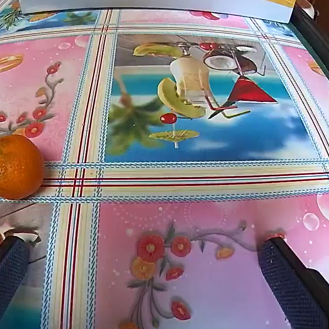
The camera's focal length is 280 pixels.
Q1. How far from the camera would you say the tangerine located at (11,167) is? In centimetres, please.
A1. Looks like 10.8cm.

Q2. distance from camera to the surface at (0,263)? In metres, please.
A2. 0.082m or so.

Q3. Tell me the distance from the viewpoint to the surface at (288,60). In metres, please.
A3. 0.210m from the camera.

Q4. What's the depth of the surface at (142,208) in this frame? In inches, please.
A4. Close to 5.0in.

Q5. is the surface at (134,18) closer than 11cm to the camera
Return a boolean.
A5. False

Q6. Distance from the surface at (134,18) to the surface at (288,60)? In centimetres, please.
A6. It's about 14.4cm.

